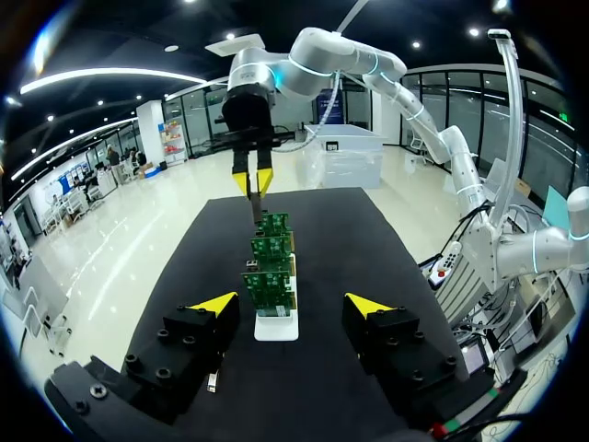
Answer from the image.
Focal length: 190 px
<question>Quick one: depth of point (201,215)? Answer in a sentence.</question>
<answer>It's roughly 703 millimeters from the lens.</answer>
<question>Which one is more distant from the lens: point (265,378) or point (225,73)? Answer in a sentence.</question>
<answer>It's point (225,73).</answer>
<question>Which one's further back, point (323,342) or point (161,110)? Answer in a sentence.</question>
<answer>It's point (161,110).</answer>
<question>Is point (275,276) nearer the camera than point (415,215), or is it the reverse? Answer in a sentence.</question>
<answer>That's point (275,276).</answer>
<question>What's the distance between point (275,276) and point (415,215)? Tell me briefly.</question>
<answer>2363 millimeters</answer>
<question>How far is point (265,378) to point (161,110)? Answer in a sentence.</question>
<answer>The distance is about 7262 millimeters.</answer>
